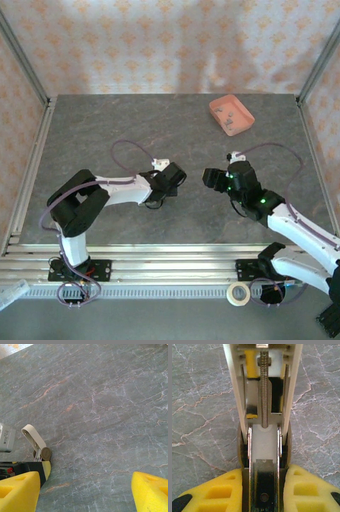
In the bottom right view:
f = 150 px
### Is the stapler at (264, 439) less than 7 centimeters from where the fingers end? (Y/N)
Y.

